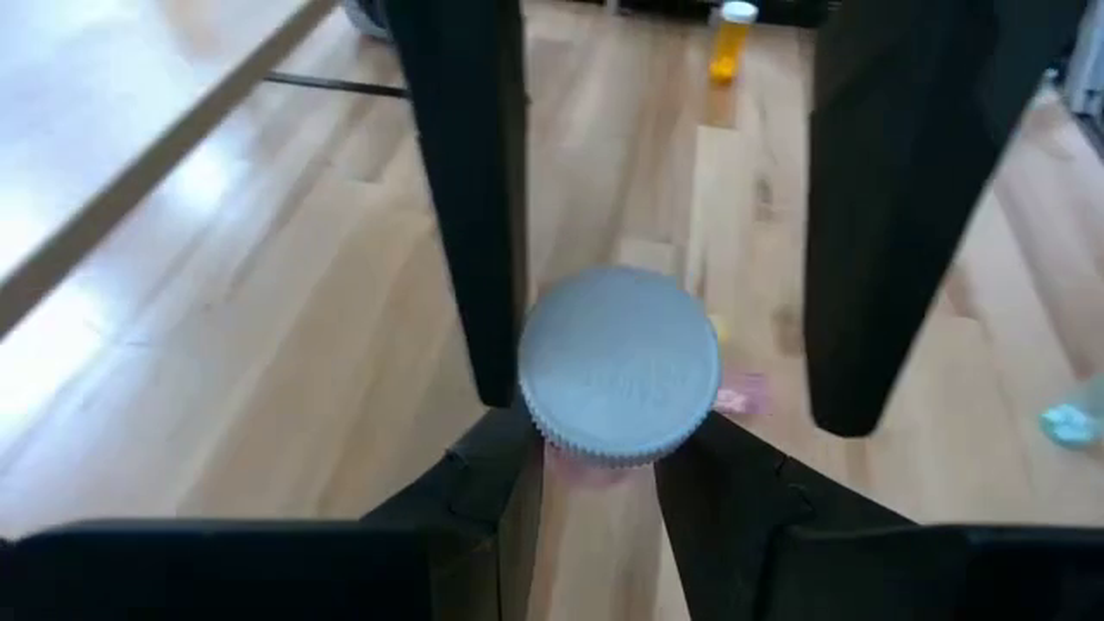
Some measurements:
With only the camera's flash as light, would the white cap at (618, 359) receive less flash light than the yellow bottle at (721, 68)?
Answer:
no
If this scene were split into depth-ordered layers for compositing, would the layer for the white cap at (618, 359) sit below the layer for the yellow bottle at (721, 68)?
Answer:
no
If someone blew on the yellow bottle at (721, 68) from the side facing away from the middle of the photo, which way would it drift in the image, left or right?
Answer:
left
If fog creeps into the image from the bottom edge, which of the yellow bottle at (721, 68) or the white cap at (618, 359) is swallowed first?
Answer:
the white cap
